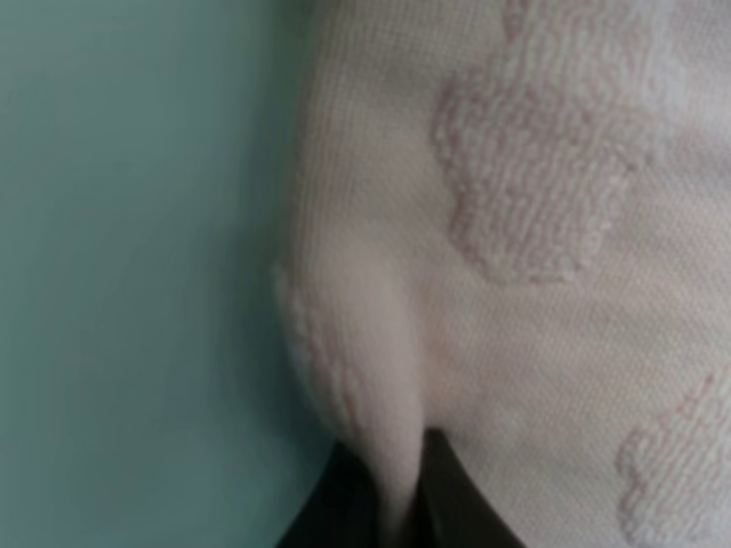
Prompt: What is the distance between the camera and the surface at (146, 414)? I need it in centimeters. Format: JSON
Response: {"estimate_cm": 11.8}

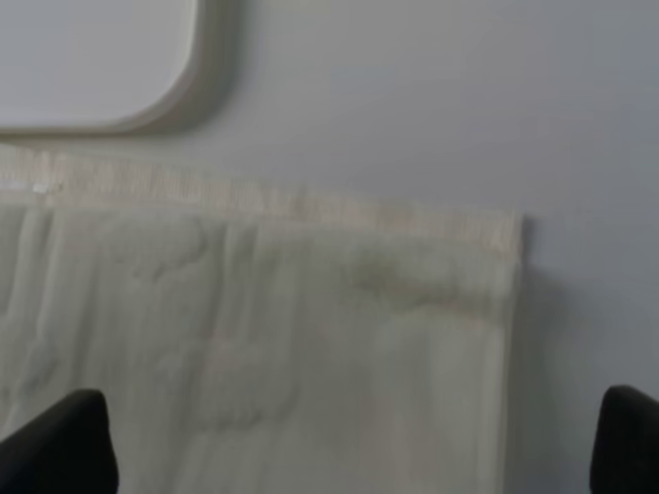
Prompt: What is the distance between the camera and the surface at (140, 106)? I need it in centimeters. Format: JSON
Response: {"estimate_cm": 25.7}

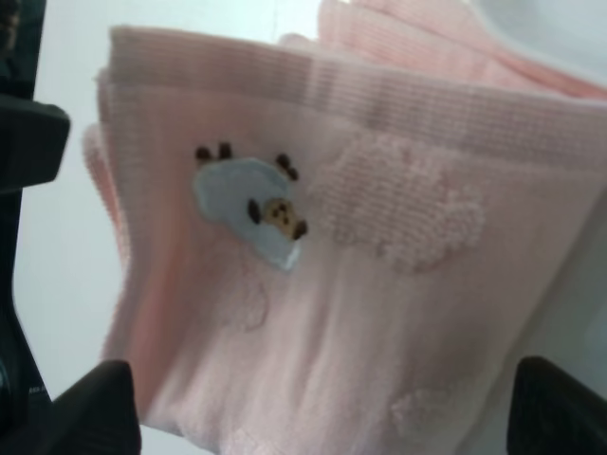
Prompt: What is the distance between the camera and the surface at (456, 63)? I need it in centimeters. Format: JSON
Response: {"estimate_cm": 14.8}

